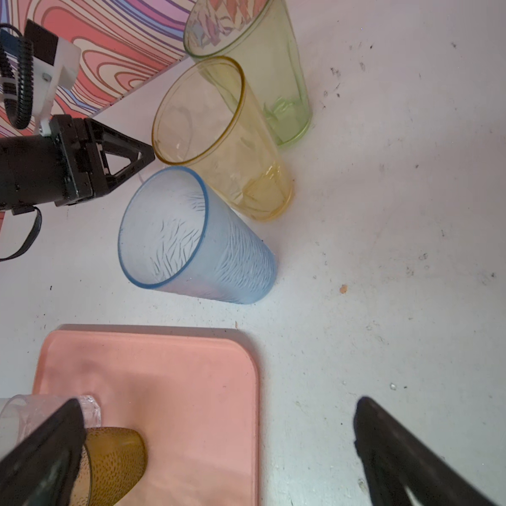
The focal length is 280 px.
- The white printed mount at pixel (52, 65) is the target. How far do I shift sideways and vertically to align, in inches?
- Left: 5.5 inches, then up: 4.5 inches
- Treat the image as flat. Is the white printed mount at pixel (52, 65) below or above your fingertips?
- Above
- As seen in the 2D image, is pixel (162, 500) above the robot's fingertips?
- No
